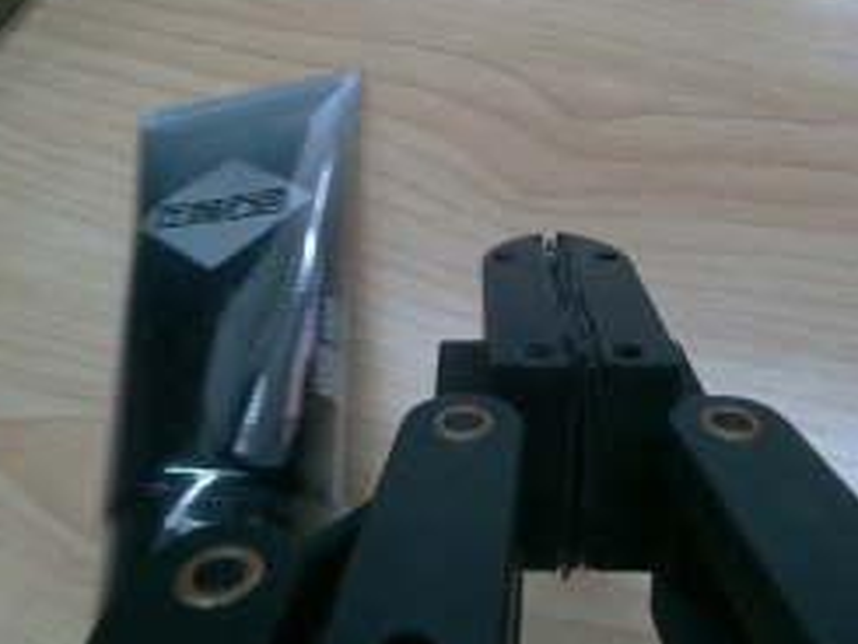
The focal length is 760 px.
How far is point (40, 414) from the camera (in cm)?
17.4
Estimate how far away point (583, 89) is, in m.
0.20
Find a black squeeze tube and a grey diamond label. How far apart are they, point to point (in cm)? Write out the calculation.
Black squeeze tube: pixel (236, 316), depth ≈ 15.3 cm
Grey diamond label: pixel (211, 218), depth ≈ 17.0 cm
Gap in the image plane ≈ 2.3 cm
Depth gap = 17.0 - 15.3 = 1.7 cm
Straight-line distance = √(gap in the image plane² + depth gap²) = √(2.3² + 1.7²) = 2.9 cm
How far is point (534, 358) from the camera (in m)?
0.08
